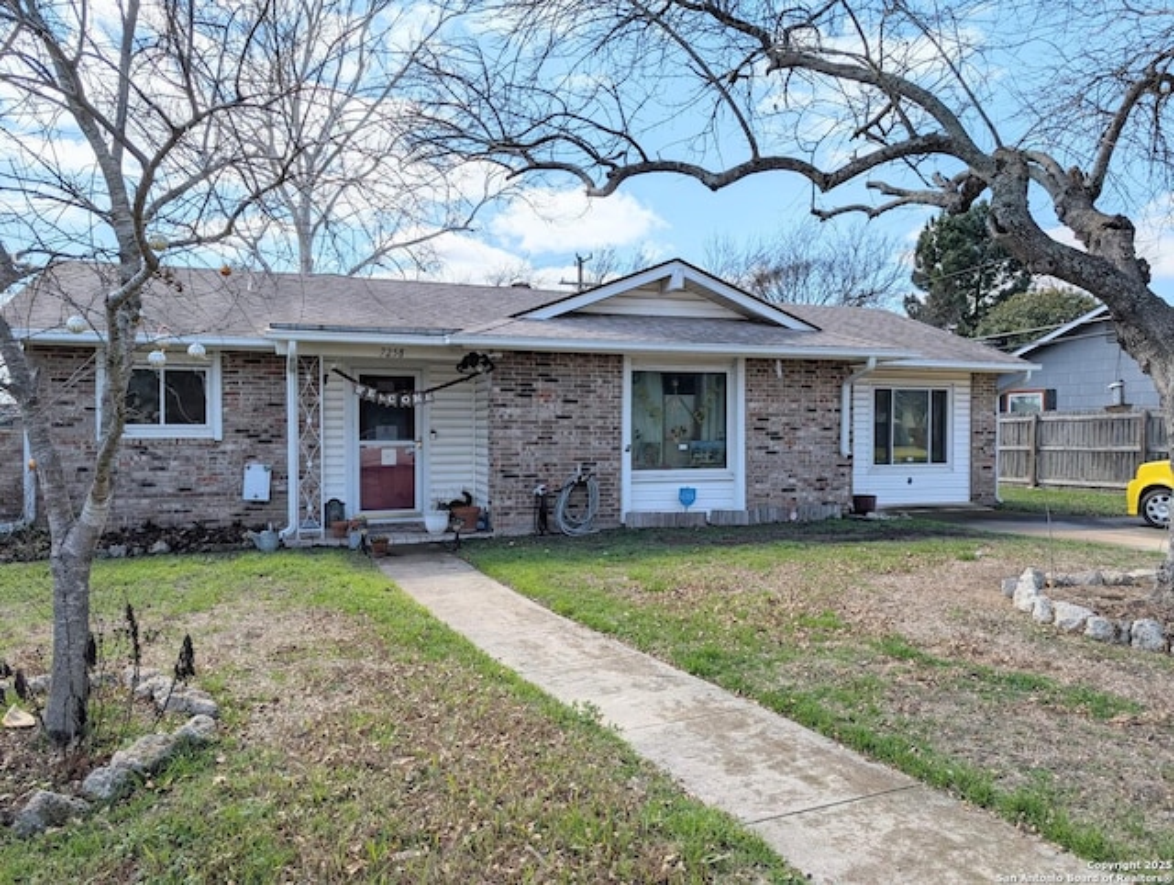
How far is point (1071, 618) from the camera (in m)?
6.04
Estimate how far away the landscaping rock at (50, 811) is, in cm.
313.7
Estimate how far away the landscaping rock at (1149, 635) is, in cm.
559.8
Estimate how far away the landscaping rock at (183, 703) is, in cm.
422.7
